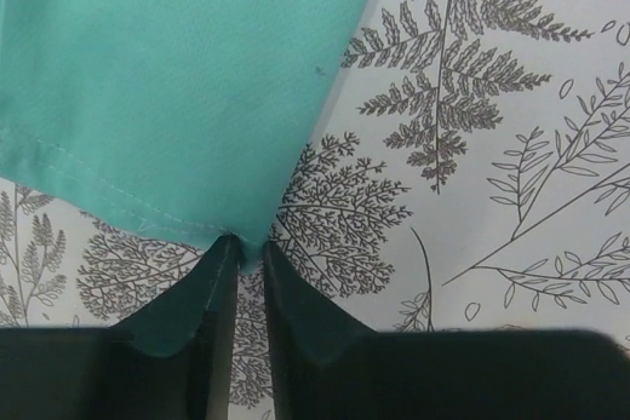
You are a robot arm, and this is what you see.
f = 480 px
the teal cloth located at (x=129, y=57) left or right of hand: left
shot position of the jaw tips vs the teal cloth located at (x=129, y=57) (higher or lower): lower
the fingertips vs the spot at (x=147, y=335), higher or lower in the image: higher
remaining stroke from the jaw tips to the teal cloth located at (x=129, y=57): 3.2 cm
